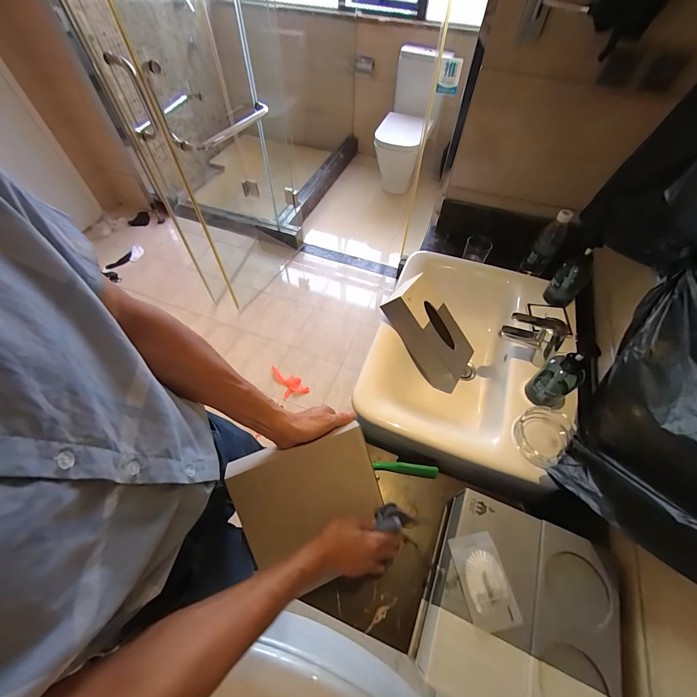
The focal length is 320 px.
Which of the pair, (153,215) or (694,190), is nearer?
(694,190)

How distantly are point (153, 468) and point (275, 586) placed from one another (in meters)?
0.216

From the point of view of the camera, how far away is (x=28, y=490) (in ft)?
0.626

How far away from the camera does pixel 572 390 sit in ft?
2.016

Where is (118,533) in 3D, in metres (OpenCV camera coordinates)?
(-0.195, 0.157, 0.270)

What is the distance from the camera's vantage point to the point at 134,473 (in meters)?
0.285

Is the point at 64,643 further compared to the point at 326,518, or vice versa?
the point at 326,518

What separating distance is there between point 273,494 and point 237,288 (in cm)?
157.7

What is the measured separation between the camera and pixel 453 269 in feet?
2.924

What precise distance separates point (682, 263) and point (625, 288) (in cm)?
16.7

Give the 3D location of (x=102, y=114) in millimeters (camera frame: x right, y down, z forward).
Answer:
(-1475, -1400, 1901)

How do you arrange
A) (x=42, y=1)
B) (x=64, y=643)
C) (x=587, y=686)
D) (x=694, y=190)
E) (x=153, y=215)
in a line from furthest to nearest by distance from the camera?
(x=153, y=215)
(x=42, y=1)
(x=694, y=190)
(x=587, y=686)
(x=64, y=643)

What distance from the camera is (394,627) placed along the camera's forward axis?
21.04 inches

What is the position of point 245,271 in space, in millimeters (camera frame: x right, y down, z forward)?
(-757, -566, 2333)

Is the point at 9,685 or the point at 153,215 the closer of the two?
the point at 9,685

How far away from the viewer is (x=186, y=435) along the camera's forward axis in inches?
14.60

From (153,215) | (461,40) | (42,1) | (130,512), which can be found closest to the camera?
(130,512)

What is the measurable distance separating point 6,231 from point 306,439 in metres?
0.393

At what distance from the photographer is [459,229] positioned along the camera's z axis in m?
1.065

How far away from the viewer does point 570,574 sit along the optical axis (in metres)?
0.462

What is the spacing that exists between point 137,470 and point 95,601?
94 millimetres

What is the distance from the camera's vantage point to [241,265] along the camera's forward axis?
7.534ft

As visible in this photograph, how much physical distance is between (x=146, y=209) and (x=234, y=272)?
708 millimetres
